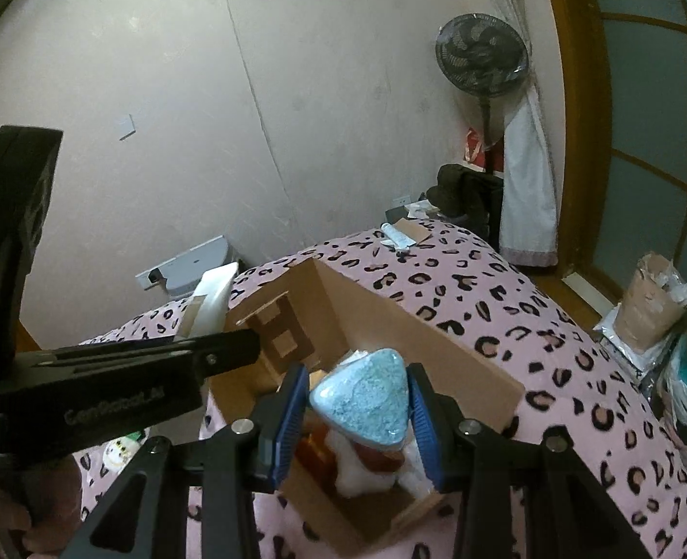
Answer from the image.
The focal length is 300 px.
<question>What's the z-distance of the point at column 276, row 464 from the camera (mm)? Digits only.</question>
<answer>67</answer>
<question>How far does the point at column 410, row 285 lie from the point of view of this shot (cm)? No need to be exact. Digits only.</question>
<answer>48</answer>
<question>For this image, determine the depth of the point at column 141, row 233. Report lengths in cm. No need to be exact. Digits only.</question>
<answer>110</answer>
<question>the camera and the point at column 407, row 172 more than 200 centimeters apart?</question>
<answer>no</answer>
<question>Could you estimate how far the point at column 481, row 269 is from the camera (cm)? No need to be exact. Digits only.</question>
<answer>48</answer>
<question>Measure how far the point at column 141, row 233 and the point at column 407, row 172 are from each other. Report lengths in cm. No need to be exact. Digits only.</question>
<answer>123</answer>
